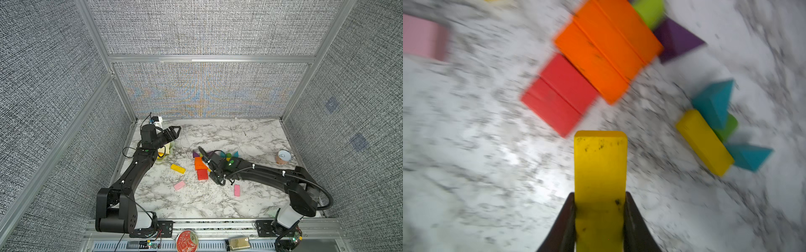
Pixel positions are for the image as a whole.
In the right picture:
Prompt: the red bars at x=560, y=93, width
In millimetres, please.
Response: 55

